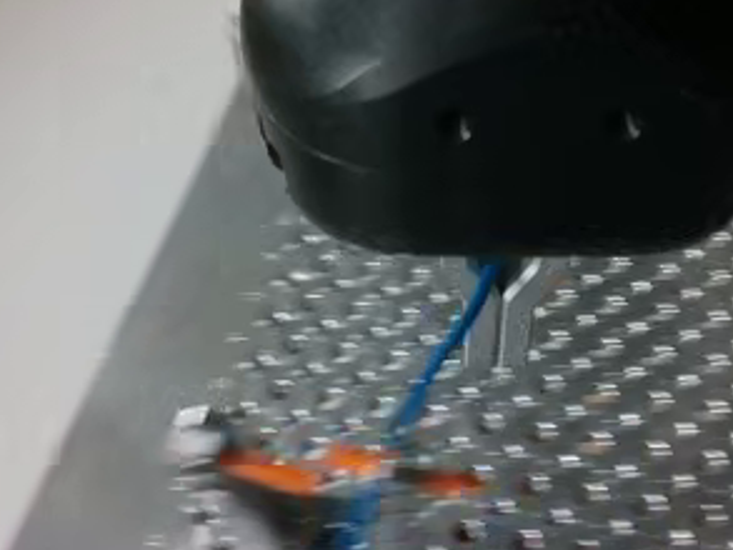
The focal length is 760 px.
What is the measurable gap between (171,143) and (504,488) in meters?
0.24

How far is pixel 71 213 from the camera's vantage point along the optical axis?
14.37 inches

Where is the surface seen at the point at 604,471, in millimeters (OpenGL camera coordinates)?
(84, -70, -262)

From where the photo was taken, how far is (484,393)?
28.3 cm

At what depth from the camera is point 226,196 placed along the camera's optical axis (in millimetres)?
352

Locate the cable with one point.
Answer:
[434, 368]

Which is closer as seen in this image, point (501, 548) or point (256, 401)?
point (501, 548)

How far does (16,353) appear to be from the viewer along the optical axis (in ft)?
1.05

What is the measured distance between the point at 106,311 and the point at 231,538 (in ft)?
0.39

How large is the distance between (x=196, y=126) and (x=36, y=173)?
0.254 ft

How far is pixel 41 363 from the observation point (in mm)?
317

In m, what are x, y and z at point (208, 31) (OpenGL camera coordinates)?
(-0.087, 0.136, -0.441)

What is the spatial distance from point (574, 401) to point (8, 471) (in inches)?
8.25

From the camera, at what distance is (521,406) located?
27.9 centimetres

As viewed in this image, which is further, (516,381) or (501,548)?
(516,381)

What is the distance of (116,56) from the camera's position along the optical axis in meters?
0.43

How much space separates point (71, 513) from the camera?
275 millimetres

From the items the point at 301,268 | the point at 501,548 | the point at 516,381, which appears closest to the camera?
the point at 501,548
